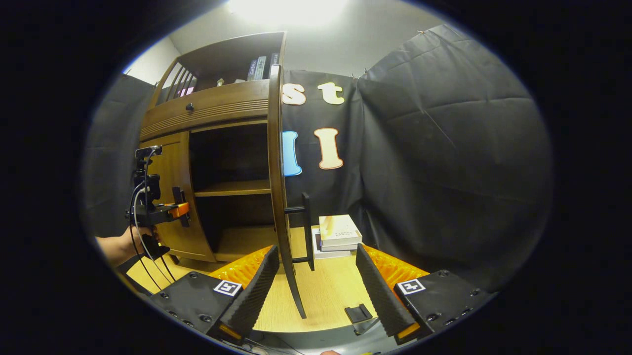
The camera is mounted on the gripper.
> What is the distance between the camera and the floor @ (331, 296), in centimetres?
39.7 cm
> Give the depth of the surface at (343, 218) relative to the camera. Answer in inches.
32.4 in
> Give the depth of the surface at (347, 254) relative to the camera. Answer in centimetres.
63.0 cm
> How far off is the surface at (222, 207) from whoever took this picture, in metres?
0.762 m
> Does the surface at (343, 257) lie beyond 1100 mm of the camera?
no
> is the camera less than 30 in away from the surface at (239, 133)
yes
